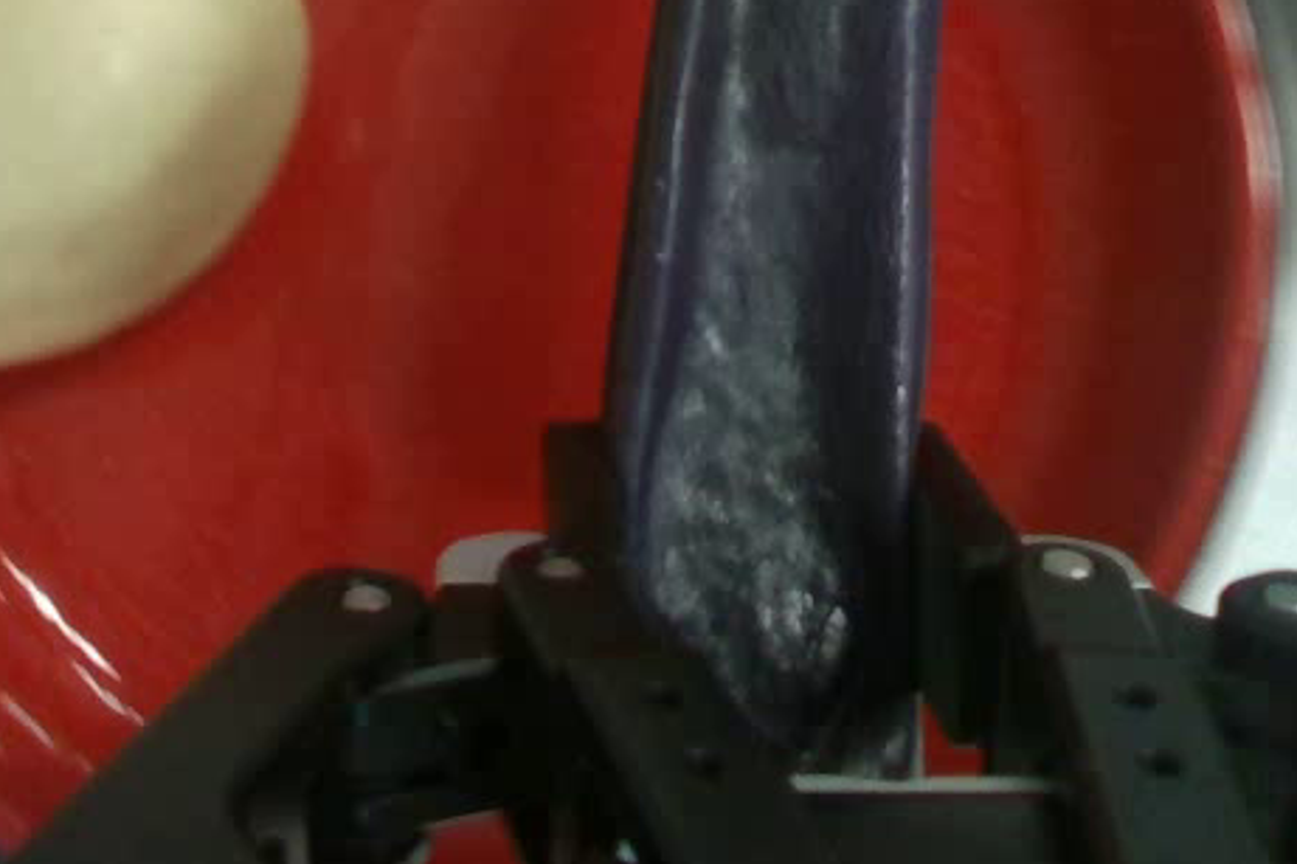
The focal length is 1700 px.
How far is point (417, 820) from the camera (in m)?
0.133
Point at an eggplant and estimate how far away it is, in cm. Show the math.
Position in the image: (797, 237)
Opposite edges: (641, 128), (930, 152)
Apparent size = √((930 - 641)² + (152 - 128)²) = 290 px
True size ≈ 3.0 cm
Depth = focal length × true size / apparent size = 1700 × 3.0 / 290 = 17.6 cm
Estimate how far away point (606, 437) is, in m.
0.174
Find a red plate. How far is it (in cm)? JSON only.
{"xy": [459, 462], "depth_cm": 29.0}
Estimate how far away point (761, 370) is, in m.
0.172
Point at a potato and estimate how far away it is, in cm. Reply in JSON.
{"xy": [23, 111], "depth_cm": 24.1}
